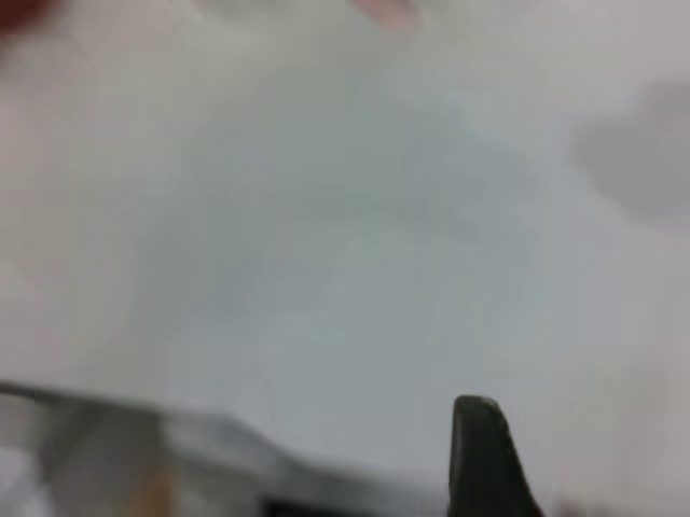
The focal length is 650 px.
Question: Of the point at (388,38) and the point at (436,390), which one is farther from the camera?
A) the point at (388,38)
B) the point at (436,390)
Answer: B

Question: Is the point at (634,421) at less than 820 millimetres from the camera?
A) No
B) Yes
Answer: B

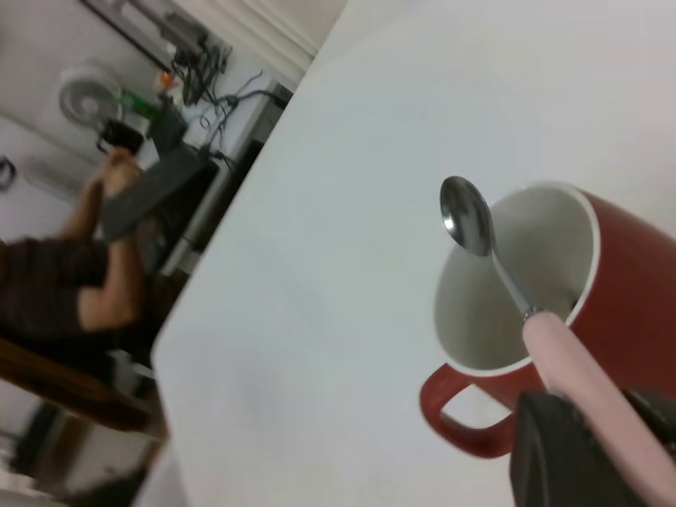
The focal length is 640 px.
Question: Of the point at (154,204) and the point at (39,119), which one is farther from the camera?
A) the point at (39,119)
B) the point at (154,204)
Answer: A

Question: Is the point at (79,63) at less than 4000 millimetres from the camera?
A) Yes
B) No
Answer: A

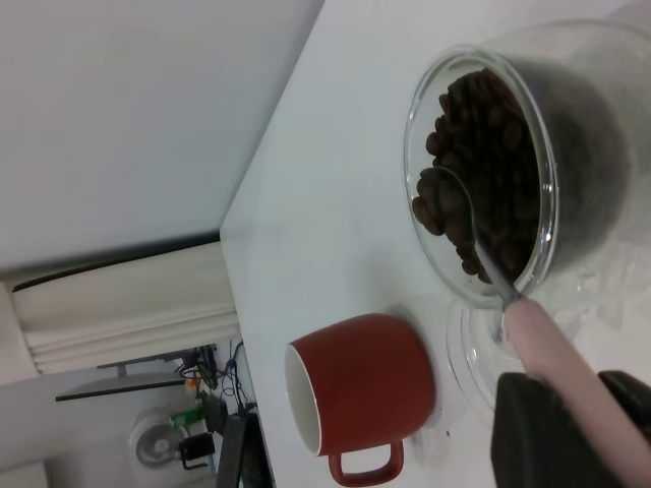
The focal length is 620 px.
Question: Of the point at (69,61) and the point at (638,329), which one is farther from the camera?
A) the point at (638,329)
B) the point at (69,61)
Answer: B

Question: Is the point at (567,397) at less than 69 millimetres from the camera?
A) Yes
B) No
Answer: B

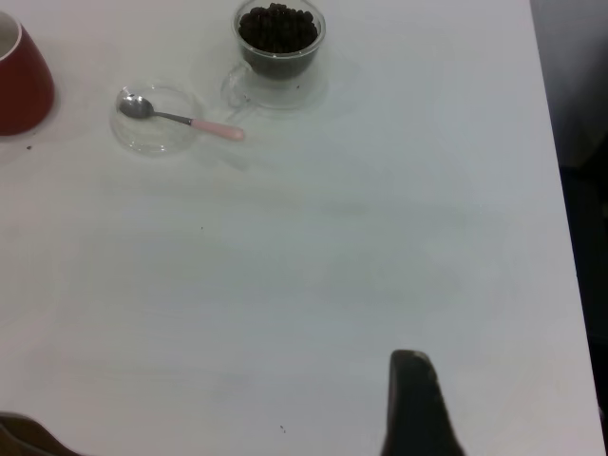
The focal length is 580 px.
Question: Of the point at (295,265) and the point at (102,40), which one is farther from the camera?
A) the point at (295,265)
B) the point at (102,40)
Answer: B

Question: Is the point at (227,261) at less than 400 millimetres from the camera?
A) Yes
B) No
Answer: B

